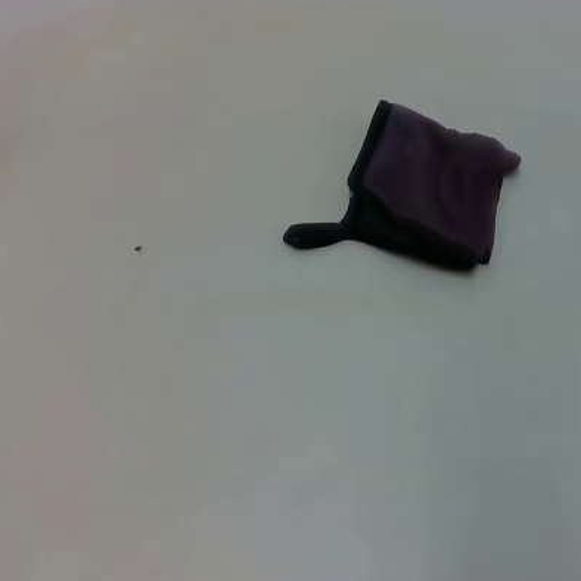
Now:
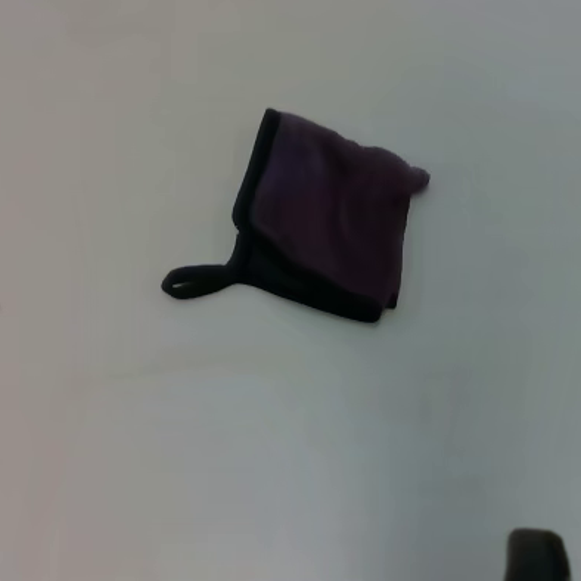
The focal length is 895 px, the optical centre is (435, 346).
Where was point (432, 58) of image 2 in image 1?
[523, 78]
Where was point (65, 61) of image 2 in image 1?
[210, 73]
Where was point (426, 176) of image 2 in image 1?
[518, 158]
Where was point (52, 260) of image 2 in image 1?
[190, 216]
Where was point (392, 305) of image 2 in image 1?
[485, 261]
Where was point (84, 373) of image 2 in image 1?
[213, 303]
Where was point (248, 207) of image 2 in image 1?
[361, 174]
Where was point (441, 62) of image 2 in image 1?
[531, 81]
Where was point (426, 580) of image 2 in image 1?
[518, 488]
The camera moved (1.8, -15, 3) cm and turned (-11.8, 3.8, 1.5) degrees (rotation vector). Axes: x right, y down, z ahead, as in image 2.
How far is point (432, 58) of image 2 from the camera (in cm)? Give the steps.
In image 1: (523, 78)
Lens distortion: small
Corrected for the turn = (523, 78) rotated by (11.8, -3.8, -1.5) degrees = (458, -139)
Disparity in y = -139 - 58 = -197 px
Pixels from centre = -139 - 346 = -485 px
Depth = (focal length * move down - pixels from centre * move ahead) / disparity = (895 * (-15) - (-485) * 3) / (-197) = (-13425 - (-1455)) / (-197) = -11970 / (-197) = 60.8 cm
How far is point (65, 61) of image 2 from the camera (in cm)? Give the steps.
In image 1: (210, 73)
Lens distortion: small
Corrected for the turn = (210, 73) rotated by (11.8, -3.8, -1.5) degrees = (111, -146)
Disparity in y = -146 - 61 = -207 px
Pixels from centre = -146 - 346 = -492 px
Depth = (focal length * move down - pixels from centre * move ahead) / disparity = (895 * (-15) - (-492) * 3) / (-207) = (-13425 - (-1476)) / (-207) = -11949 / (-207) = 57.7 cm
